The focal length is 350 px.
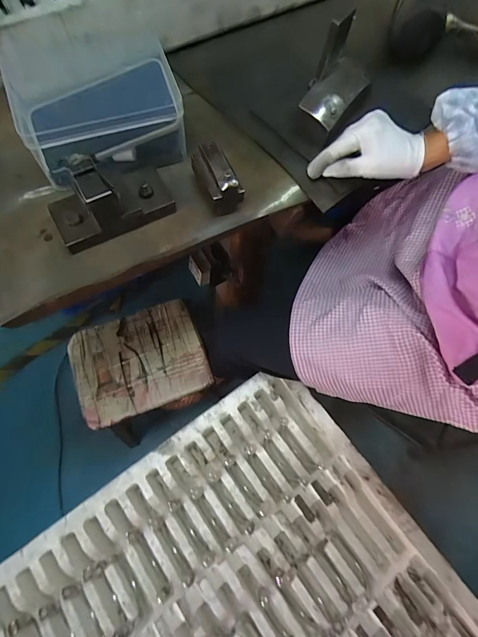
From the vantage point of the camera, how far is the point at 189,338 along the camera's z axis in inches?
30.88

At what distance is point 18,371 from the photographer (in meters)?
1.145

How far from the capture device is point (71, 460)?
4.065ft

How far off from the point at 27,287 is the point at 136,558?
1.372 ft

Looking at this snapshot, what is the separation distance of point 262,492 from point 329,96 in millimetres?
572

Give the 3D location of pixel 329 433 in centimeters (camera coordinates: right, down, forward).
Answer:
(14.3, 18.4, 55.4)

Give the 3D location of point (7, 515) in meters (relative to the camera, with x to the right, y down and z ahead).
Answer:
(-0.717, 0.610, 1.077)

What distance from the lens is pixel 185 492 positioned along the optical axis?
53.3 cm

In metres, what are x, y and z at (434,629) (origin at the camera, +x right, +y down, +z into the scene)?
(0.280, 0.446, 0.499)

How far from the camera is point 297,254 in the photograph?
2.691 feet

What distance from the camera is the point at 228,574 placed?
48.0cm

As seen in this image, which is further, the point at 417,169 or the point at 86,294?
the point at 417,169

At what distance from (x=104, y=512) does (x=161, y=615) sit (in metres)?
0.151

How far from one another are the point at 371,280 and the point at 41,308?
445 millimetres

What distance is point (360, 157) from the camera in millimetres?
425

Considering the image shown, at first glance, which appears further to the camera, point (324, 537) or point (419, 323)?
point (324, 537)

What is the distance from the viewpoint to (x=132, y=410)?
72.9 cm

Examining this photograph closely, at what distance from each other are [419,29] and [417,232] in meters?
0.298

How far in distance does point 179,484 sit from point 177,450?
5.0cm

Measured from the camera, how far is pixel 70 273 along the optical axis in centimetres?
37.7

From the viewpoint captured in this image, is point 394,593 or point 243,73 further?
point 243,73

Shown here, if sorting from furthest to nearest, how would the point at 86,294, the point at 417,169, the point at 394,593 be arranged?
the point at 394,593 > the point at 417,169 > the point at 86,294

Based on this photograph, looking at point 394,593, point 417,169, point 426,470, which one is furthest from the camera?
point 426,470
